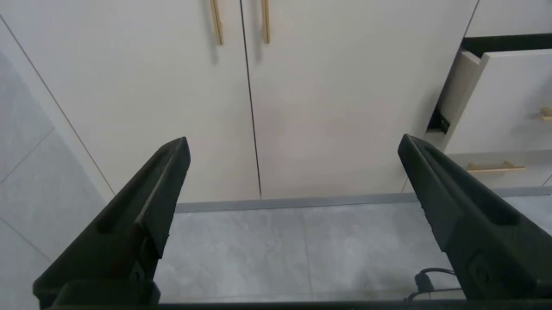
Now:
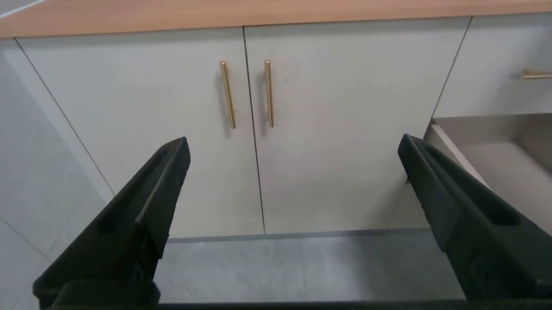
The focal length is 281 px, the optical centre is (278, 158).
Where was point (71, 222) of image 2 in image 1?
[23, 167]
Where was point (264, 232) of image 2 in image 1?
[260, 197]
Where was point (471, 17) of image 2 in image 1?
out of view
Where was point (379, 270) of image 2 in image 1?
[392, 242]
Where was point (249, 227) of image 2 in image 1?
[243, 191]
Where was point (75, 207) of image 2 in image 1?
[29, 150]
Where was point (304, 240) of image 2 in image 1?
[306, 210]
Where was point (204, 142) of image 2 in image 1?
[186, 70]
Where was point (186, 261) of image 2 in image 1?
[172, 232]
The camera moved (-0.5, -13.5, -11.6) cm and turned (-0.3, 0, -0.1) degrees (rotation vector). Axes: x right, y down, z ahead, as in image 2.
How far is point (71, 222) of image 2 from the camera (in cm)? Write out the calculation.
Same point in image 1: (23, 167)
Lens distortion: too large to triangulate
Estimated depth ≈ 63.8 cm
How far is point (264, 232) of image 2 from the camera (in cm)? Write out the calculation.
Same point in image 1: (260, 197)
Lens distortion: small
Without the rotation = (260, 197) rotated by (0.3, 0, 0.1) degrees = (260, 195)
Parallax in y = 195 - 232 = -37 px
Pixels from centre = 195 - 158 = 37 px
Depth = (focal length × move down - pixels from centre × move ahead) / parallax = (281 × (-13.5) - 37 × (-11.6)) / (-37) = (-3793.5 - (-429.2)) / (-37) = -3364.3 / (-37) = 90.9 cm
